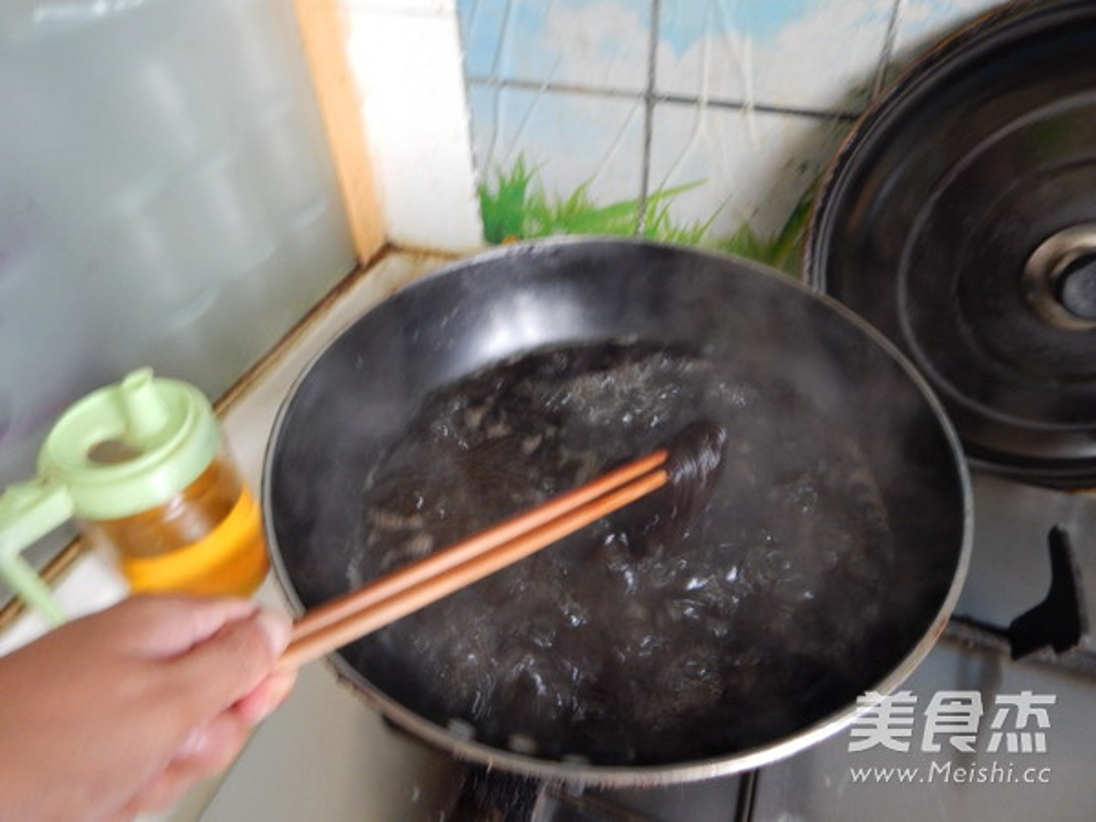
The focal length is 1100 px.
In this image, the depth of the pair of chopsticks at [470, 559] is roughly 47.8 centimeters.
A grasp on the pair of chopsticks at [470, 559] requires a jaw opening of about 1.7 centimeters.
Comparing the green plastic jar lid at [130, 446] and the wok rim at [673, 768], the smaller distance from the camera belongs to the wok rim.
